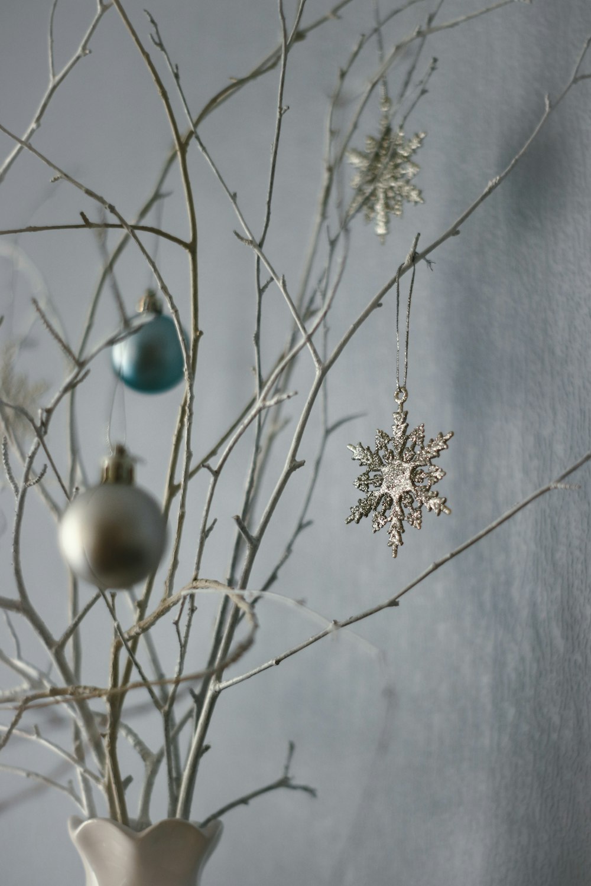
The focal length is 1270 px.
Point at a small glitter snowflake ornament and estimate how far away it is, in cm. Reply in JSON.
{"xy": [399, 478], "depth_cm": 73.2}
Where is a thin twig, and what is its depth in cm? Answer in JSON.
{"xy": [265, 790], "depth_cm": 75.4}
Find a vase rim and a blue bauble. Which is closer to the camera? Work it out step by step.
Vase rim: pixel (151, 829), depth ~ 68.9 cm
Blue bauble: pixel (150, 356), depth ~ 77.1 cm
Compare the depths: 68.9 < 77.1
Answer: vase rim
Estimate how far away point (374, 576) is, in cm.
89.2
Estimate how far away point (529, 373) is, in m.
0.82
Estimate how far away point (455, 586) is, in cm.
84.3
